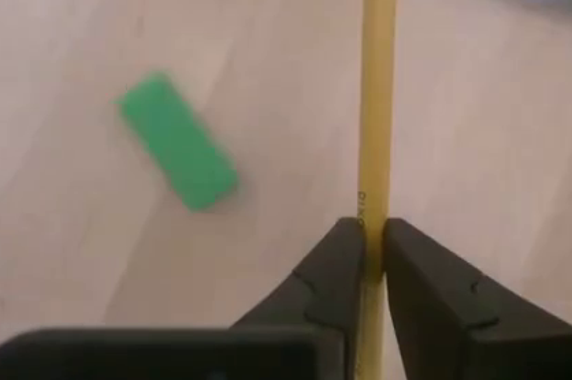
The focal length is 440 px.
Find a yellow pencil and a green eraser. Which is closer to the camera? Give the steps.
Yellow pencil: pixel (377, 79), depth ≈ 10.3 cm
Green eraser: pixel (177, 142), depth ≈ 16.0 cm
Depths: 10.3 < 16.0
Answer: yellow pencil
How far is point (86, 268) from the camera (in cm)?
15.7
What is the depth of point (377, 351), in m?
0.105
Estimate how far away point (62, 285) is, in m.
0.156
